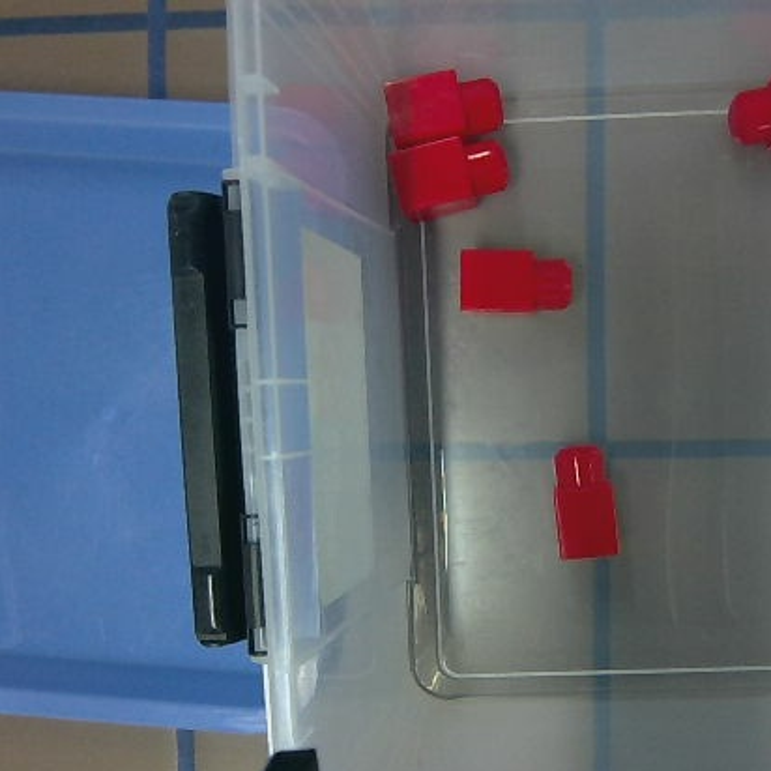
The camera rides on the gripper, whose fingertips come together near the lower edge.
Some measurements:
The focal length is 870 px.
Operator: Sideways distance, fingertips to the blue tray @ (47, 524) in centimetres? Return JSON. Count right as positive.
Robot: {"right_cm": -27.7}
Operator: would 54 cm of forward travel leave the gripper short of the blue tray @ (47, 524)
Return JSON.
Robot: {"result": false}
